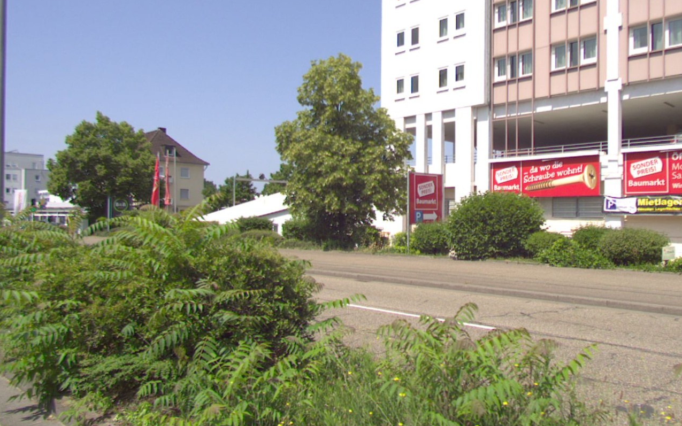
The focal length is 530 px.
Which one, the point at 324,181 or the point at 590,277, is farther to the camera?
the point at 324,181

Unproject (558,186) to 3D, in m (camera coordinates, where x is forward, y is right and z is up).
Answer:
(25.11, 10.65, 1.25)

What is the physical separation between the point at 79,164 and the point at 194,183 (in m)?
29.0

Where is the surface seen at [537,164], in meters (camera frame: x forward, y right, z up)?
(25.94, 9.92, 2.35)

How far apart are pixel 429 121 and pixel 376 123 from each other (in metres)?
6.31

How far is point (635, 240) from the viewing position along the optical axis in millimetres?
14203

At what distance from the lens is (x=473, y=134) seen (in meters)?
29.0

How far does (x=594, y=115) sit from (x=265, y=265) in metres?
19.7

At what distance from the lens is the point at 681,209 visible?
2094 cm

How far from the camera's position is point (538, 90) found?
86.0 feet

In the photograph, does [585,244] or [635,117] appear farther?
[635,117]

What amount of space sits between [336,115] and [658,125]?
20.1 m

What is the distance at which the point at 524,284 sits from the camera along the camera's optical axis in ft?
38.8

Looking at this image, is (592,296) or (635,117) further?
(635,117)

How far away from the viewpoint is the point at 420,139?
103 ft

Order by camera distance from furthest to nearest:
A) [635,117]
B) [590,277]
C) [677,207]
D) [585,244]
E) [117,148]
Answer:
1. [117,148]
2. [635,117]
3. [677,207]
4. [585,244]
5. [590,277]

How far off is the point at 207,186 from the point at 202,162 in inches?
641

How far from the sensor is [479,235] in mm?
17769

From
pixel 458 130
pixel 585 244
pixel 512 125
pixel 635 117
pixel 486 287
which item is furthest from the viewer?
pixel 458 130

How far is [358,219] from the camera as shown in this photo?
27.1m

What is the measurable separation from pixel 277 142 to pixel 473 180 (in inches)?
426

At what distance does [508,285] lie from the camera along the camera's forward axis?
38.2 ft

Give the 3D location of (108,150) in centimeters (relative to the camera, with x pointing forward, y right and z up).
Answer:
(4672, -1910, 508)
